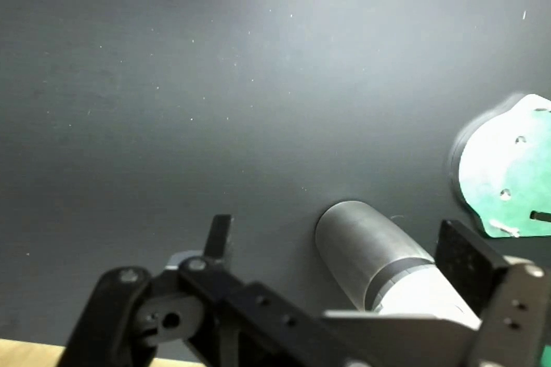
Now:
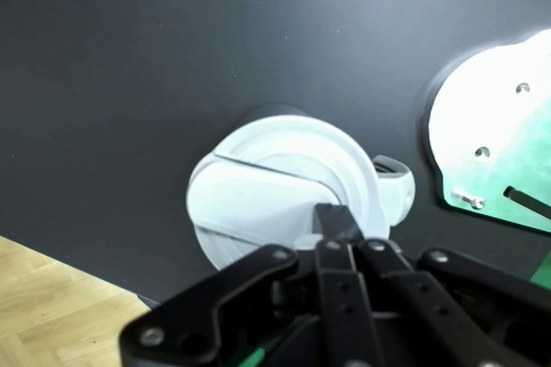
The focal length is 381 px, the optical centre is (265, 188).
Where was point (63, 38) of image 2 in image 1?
[173, 202]
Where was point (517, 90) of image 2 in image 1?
[516, 141]
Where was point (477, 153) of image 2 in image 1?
[501, 194]
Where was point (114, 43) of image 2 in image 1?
[211, 194]
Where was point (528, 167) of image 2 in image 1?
[542, 193]
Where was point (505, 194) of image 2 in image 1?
[531, 217]
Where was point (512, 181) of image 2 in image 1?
[534, 207]
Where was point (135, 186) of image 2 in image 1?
hidden
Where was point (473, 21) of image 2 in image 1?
[469, 102]
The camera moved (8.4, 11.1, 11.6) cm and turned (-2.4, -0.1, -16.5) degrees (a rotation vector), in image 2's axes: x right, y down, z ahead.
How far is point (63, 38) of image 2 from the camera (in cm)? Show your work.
In image 1: (173, 202)
Lens distortion: small
With the camera's turn undone = (173, 202) rotated by (2.4, 0.1, 16.5) degrees = (176, 160)
Disparity in y = 160 - 38 = 122 px
Pixels from centre = 160 - 188 = -28 px
Depth = (focal length · move down - pixels from centre · move ahead) / disparity = (381 · 11.1 - (-28) · 11.6) / 122 = (4229.1 - (-324.8)) / 122 = 4553.9 / 122 = 37.3 cm
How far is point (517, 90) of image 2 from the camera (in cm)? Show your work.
In image 1: (516, 141)
Lens distortion: small
With the camera's turn undone = (516, 141) rotated by (2.4, 0.1, 16.5) degrees = (523, 199)
Disparity in y = 199 - 90 = 109 px
Pixels from centre = 199 - 188 = 11 px
Depth = (focal length · move down - pixels from centre · move ahead) / disparity = (381 · 11.1 - 11 · 11.6) / 109 = (4229.1 - 127.6) / 109 = 4101.5 / 109 = 37.6 cm
